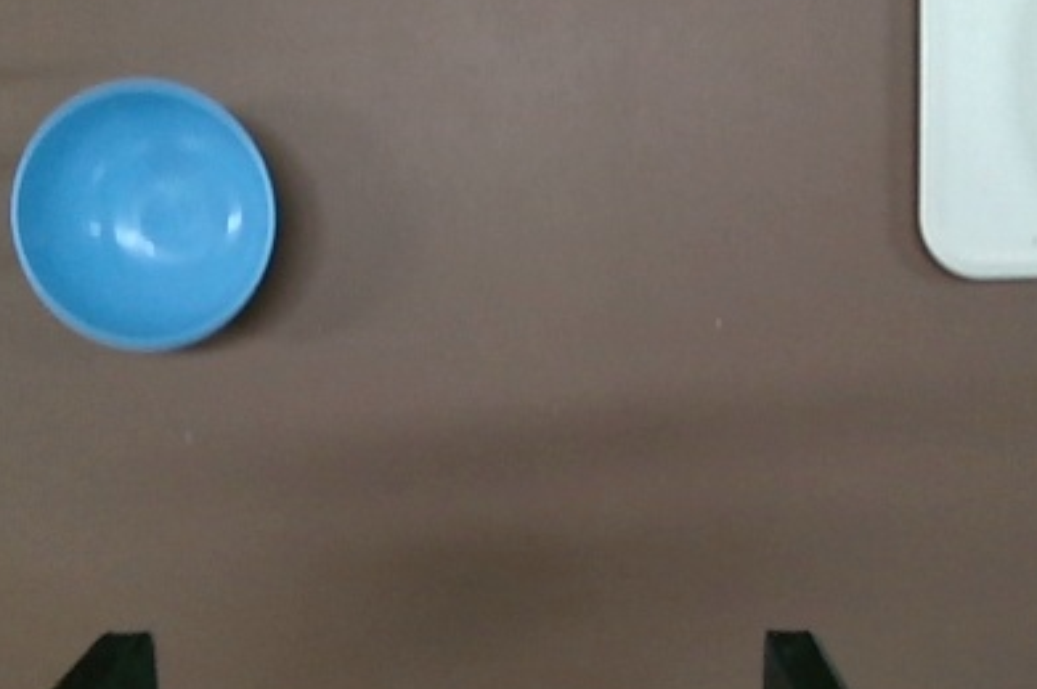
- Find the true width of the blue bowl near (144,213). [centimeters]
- About 13 centimeters.
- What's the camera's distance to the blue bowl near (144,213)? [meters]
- About 0.55 meters.
